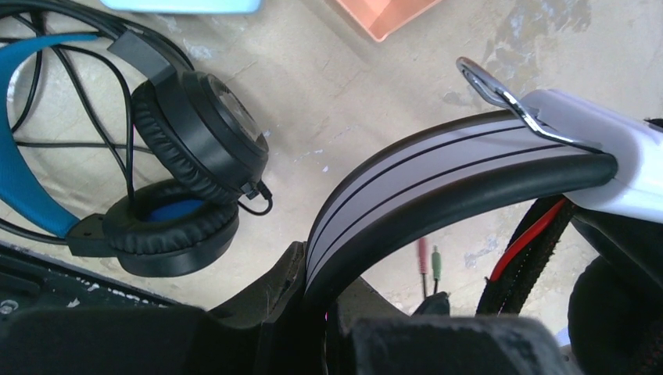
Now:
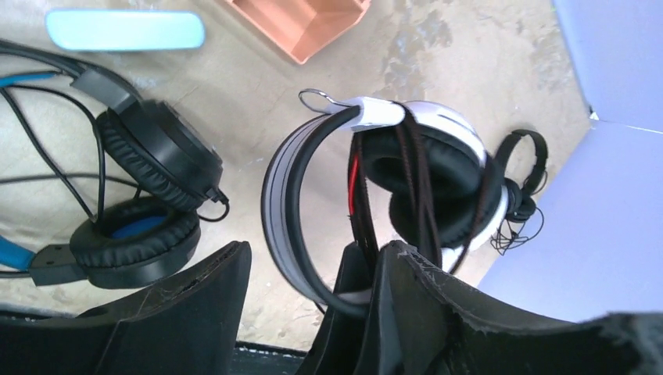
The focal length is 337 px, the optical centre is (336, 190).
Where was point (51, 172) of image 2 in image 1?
[101, 140]
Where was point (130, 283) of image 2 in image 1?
[153, 273]
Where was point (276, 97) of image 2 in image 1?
[346, 80]
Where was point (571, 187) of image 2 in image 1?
out of view
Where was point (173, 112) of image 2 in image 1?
[214, 90]
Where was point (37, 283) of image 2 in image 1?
[72, 253]
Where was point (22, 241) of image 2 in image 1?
[74, 205]
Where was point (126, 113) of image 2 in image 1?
[162, 86]
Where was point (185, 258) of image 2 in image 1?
[215, 254]
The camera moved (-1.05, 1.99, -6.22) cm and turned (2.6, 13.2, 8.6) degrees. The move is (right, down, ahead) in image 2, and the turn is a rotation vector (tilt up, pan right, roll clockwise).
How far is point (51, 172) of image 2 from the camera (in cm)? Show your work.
In image 1: (101, 140)
Lens distortion: small
Corrected for the turn = (101, 140) rotated by (-2.6, -13.2, -8.6) degrees = (-43, 196)
Disparity in x = -43 - 51 = -94 px
Pixels from centre = -43 - 336 = -379 px
Depth = (focal length · move right - pixels from centre · move ahead) / disparity = (337 · (-1.05) - (-379) · (-6.22)) / (-94) = (-353.85 - 2357.38) / (-94) = -2711.23 / (-94) = 28.8 cm
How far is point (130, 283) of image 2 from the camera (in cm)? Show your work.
In image 1: (153, 273)
Lens distortion: small
Corrected for the turn = (153, 273) rotated by (-2.6, -13.2, -8.6) degrees = (52, 344)
Disparity in x = 52 - 130 = -78 px
Pixels from centre = 52 - 336 = -284 px
Depth = (focal length · move right - pixels from centre · move ahead) / disparity = (337 · (-1.05) - (-284) · (-6.22)) / (-78) = (-353.85 - 1766.48) / (-78) = -2120.33 / (-78) = 27.2 cm
